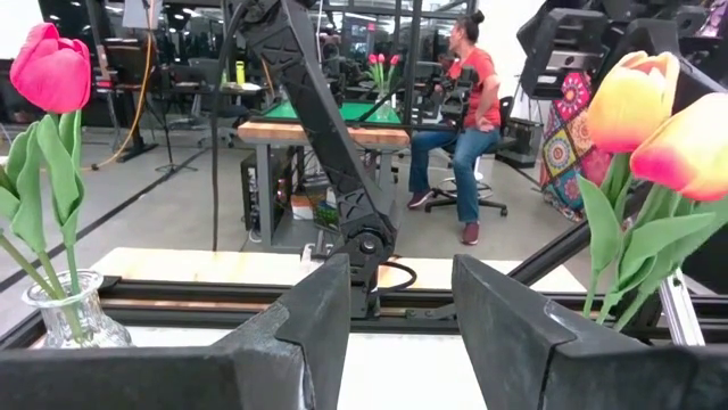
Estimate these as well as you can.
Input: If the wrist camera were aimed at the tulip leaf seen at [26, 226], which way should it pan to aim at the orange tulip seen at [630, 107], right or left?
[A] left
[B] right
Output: B
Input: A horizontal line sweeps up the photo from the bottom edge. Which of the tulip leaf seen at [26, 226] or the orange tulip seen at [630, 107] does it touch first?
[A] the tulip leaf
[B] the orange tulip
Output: A
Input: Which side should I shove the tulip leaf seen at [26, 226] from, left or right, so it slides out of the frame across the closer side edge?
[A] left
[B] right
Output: B
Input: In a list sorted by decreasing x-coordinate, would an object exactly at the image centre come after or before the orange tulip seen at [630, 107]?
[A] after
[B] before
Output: A
